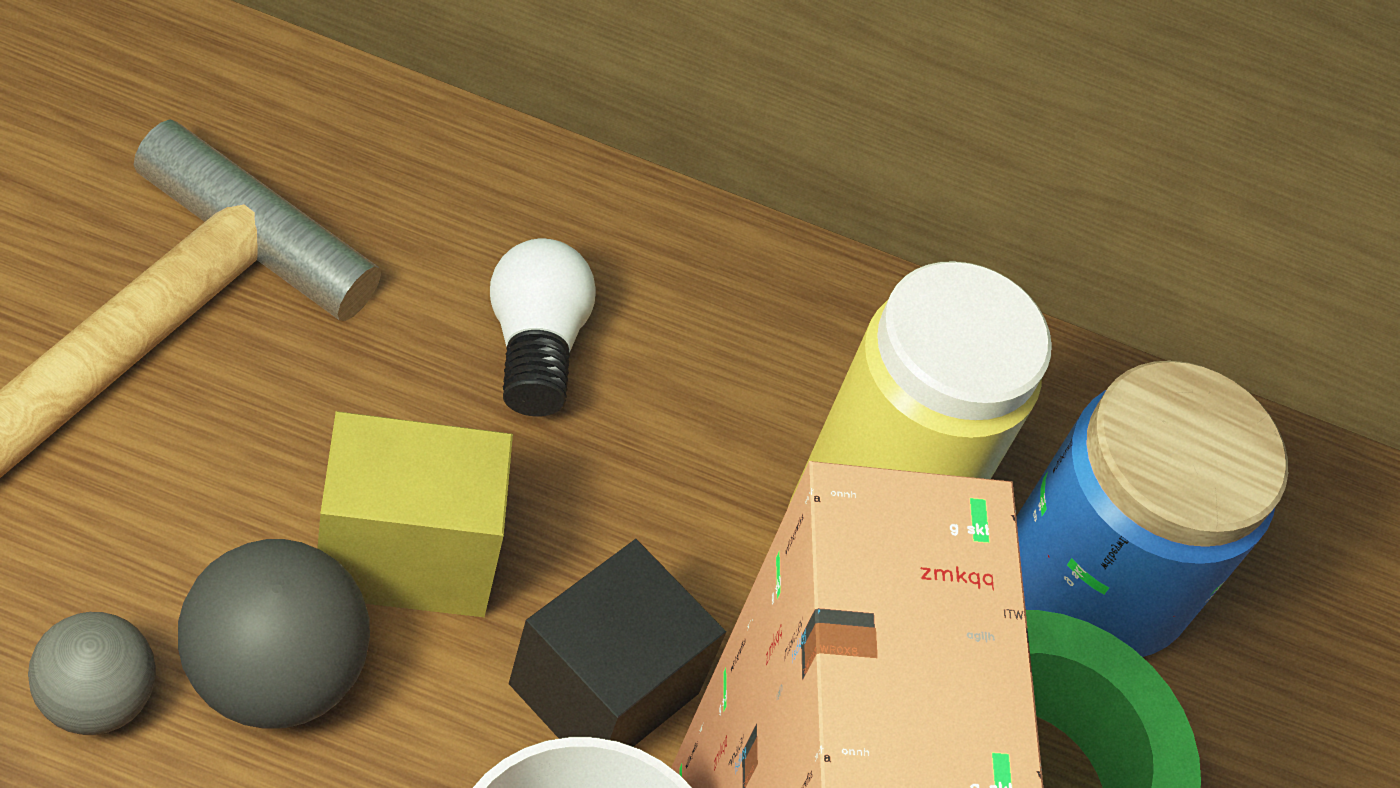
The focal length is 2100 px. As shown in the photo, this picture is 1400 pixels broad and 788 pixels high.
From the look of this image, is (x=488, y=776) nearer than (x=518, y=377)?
Yes

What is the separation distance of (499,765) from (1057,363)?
37.2 cm

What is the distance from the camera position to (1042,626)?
31.00 inches

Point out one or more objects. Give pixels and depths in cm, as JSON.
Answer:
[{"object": "block", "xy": [616, 651], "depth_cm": 74.1}, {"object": "ball", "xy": [273, 633], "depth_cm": 70.9}]

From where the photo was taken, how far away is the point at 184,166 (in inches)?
33.74

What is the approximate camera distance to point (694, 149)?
6.342 feet

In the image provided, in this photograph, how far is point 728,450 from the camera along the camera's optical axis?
2.827 feet

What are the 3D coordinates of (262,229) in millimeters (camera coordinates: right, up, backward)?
(-177, 67, -848)

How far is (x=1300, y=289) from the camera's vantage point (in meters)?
1.98

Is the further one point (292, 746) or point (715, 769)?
point (292, 746)

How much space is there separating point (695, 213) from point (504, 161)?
0.286ft

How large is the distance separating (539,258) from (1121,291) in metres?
1.19

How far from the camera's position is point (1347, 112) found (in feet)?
6.99

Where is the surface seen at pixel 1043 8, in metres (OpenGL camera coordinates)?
(0.349, 0.391, -2.127)

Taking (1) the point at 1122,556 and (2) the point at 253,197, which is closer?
(1) the point at 1122,556

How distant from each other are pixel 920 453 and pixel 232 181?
1.023 ft

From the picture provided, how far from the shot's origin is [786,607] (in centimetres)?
61.0

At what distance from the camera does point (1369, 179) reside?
2082 mm
